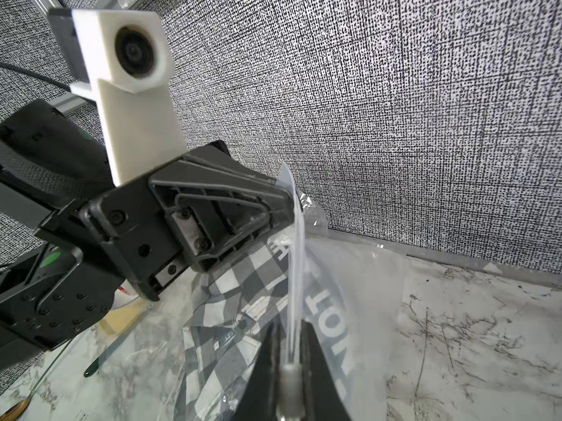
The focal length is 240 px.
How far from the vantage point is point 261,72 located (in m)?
0.409

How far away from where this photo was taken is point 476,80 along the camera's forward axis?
0.248 m

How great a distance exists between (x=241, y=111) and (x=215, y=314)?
0.370 meters

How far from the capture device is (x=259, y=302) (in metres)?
0.374

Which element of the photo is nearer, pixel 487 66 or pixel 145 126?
pixel 145 126

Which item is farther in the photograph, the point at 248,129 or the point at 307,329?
the point at 248,129

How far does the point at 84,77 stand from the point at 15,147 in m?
0.073

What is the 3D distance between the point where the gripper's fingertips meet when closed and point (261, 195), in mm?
58

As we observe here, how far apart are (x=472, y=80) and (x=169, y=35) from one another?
0.524 metres

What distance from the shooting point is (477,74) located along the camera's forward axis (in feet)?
0.802

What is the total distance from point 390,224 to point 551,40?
29.8cm

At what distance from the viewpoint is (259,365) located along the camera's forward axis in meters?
0.074

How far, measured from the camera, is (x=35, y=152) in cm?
14.9

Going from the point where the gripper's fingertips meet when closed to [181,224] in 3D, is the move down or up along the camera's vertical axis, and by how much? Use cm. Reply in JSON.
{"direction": "up", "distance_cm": 4.1}

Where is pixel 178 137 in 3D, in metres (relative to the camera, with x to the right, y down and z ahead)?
(-0.060, -0.041, 0.141)

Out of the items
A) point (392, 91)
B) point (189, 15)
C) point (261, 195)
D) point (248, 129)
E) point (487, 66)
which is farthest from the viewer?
point (248, 129)

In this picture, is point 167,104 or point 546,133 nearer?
point 167,104

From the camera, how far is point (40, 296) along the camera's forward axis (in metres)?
0.181

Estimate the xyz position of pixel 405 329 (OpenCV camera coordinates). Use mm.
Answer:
(172, 152, 320)

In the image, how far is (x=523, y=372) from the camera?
0.248 metres

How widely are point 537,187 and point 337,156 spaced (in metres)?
0.269

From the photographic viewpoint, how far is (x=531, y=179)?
10.82 inches

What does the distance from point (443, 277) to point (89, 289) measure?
425mm

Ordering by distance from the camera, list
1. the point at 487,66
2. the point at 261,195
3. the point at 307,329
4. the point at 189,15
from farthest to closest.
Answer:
the point at 189,15, the point at 487,66, the point at 261,195, the point at 307,329

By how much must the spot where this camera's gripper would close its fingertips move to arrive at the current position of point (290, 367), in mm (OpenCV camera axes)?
(-2, -2, -21)

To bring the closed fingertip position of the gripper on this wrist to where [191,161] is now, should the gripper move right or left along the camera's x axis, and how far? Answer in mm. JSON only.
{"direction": "left", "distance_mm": 55}

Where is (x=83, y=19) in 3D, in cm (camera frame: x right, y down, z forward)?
(-7.8, -7.0, 9.4)
